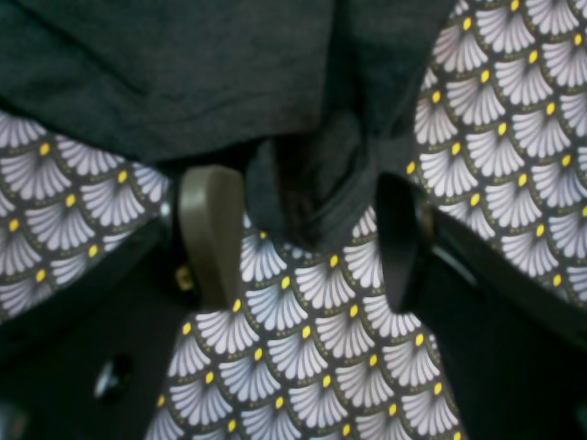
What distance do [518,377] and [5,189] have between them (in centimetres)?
21.7

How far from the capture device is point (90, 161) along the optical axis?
0.168 m

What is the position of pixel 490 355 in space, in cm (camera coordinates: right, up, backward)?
(3.9, -2.7, -6.4)

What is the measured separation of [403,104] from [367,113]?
0.018 meters

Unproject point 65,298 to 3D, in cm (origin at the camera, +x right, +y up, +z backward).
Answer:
(-4.2, -1.5, -6.4)

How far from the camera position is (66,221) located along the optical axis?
0.554 feet

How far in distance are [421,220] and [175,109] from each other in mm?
128

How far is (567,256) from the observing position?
0.172m

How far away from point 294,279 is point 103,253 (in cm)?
9.5

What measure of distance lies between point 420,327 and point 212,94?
0.517ft

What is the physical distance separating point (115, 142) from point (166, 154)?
0.090 feet

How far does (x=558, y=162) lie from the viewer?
0.556 feet

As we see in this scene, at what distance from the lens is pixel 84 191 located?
0.169 m

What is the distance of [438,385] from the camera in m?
0.175

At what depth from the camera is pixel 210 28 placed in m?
0.163

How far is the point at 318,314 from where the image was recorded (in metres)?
0.173

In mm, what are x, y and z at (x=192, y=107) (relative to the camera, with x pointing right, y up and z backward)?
(-47, 53, -159)

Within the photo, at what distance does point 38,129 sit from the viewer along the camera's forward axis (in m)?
0.168
